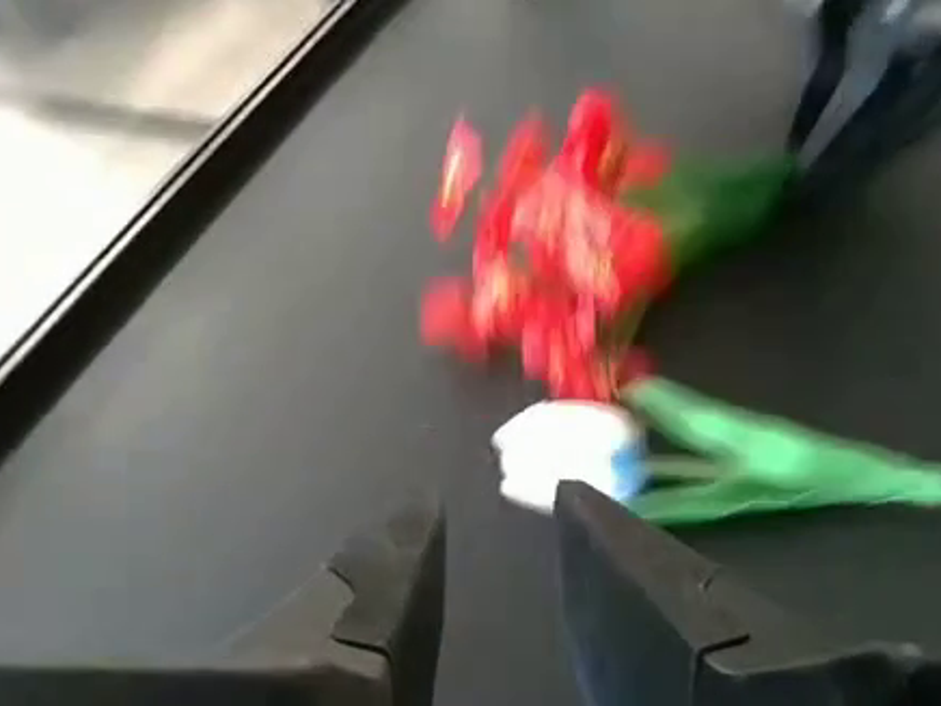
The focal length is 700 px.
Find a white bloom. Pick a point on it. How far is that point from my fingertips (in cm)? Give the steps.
Where the fingertips would meet: at (507, 517), depth ~ 11.0 cm
White bloom: at (568, 450), depth ~ 23.7 cm
Ahead = object depth - fingertip depth = 23.7 - 11.0 = 12.7 cm
Right of the fingertips ~ 3.2 cm
Down from the fingertips ~ 0.0 cm
Distance = sqrt(ahead**2 + right**2 + down**2) = sqrt(12.7**2 + 3.2**2 + 0.0**2) = 13.1 cm
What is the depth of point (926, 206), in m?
0.28
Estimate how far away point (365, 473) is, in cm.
27.9
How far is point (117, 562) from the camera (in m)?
0.29
